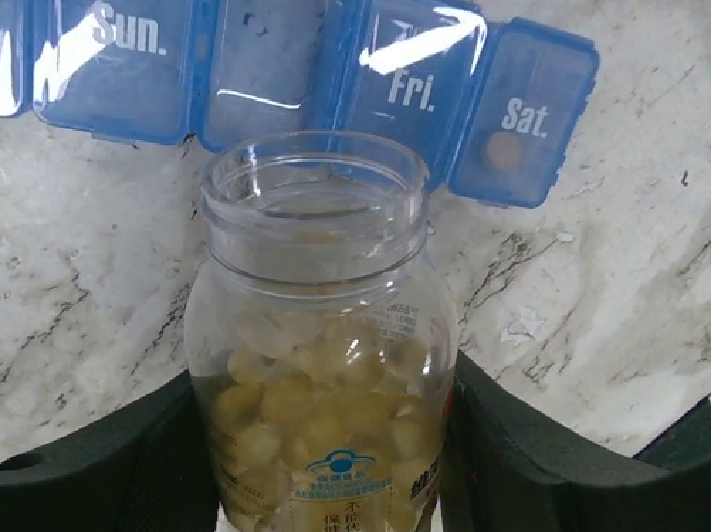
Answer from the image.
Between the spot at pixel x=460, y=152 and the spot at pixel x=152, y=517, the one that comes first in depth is the spot at pixel x=152, y=517.
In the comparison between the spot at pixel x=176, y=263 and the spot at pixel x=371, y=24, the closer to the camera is the spot at pixel x=371, y=24.
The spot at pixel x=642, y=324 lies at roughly 190 mm from the camera.
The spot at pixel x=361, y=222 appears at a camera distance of 82 mm.
